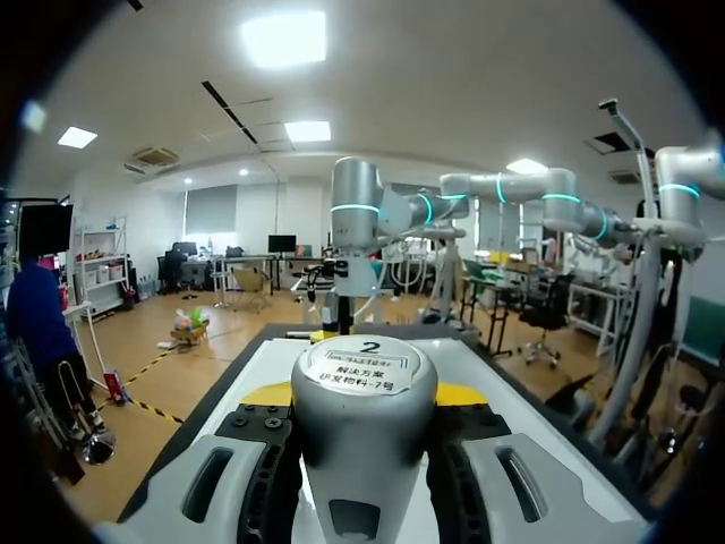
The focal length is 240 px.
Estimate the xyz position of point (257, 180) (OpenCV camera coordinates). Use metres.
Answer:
(-2.408, -2.180, 4.509)

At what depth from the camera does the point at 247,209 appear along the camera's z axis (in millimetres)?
4658

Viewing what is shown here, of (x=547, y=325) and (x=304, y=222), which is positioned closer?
(x=547, y=325)

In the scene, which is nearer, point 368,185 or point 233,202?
point 368,185

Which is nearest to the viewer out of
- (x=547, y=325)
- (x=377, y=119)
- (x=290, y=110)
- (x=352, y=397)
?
(x=352, y=397)

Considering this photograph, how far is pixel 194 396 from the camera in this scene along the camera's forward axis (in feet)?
4.181

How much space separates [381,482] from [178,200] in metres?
6.412

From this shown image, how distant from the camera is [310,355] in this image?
0.264 feet

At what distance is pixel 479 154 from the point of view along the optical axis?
324.3cm

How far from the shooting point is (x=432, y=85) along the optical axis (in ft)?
5.543

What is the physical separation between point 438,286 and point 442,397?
2341 millimetres

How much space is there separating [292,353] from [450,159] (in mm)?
4208

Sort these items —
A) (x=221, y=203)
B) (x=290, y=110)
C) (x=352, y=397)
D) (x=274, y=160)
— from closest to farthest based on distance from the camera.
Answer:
(x=352, y=397) < (x=290, y=110) < (x=274, y=160) < (x=221, y=203)

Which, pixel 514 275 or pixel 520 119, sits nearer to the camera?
pixel 520 119

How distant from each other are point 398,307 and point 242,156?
3.683 m

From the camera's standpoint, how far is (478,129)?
2441 mm

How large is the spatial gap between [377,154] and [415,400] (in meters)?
4.195

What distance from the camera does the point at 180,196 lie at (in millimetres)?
4196

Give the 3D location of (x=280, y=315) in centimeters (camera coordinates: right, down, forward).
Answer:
(-129.4, 51.4, 334.6)

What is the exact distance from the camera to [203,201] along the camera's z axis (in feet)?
14.329

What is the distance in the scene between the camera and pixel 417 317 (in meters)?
2.573

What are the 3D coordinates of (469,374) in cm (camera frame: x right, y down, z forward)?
(24.0, 22.2, 50.2)

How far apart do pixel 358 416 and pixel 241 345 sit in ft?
8.768
